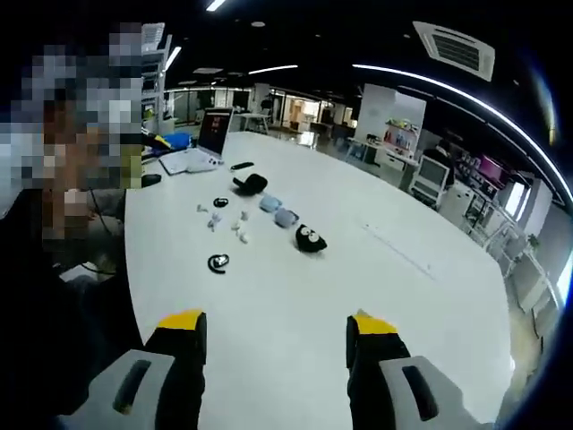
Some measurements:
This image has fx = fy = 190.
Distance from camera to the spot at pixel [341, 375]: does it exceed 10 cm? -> Yep
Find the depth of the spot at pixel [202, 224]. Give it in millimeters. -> 430 mm
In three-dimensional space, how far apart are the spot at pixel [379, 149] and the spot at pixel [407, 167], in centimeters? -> 59.1 cm
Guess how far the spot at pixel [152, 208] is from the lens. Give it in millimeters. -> 457 mm
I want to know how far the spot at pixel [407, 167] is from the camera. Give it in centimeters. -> 238.6 cm
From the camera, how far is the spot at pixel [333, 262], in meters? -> 0.382 m
